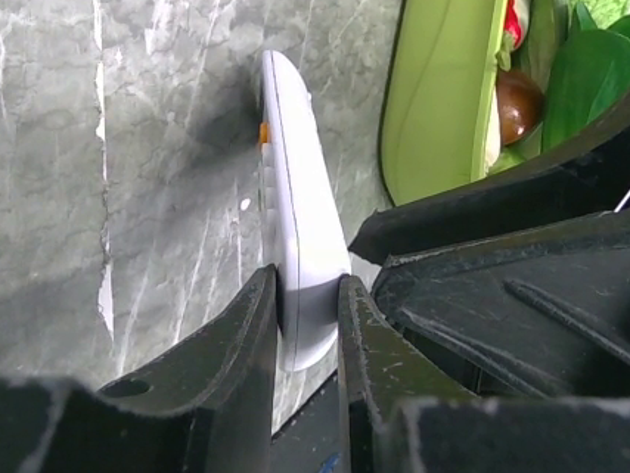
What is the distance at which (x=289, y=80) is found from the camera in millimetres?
209

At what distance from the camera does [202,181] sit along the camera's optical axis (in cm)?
23.1

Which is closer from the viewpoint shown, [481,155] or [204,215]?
[204,215]

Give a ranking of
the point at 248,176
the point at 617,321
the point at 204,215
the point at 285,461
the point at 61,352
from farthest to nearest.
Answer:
the point at 285,461 → the point at 248,176 → the point at 204,215 → the point at 61,352 → the point at 617,321

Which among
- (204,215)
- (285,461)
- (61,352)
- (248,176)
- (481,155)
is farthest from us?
(481,155)

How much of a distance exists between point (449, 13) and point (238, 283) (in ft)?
0.840

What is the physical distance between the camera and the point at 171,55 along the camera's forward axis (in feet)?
0.668

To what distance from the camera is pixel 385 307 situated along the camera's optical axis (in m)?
0.150

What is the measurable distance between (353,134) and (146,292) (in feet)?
0.672

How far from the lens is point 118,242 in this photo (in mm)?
193

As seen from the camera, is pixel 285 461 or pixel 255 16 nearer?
pixel 255 16

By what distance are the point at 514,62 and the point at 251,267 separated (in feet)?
1.003

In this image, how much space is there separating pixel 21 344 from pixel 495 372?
0.130m

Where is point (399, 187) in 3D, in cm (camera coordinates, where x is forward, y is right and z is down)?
(42.4, 6.2, -3.6)

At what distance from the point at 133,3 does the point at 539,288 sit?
0.151 meters

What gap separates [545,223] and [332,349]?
0.742 feet

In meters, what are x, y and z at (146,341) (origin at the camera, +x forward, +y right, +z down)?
(0.213, -0.061, 0.038)

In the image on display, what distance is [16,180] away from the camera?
0.155m

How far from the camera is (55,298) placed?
0.567 ft

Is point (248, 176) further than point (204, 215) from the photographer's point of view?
Yes

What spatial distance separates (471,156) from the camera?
36.9 centimetres

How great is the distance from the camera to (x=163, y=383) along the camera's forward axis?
7.9cm

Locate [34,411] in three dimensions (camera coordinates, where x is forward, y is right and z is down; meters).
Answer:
(0.034, -0.016, 0.010)
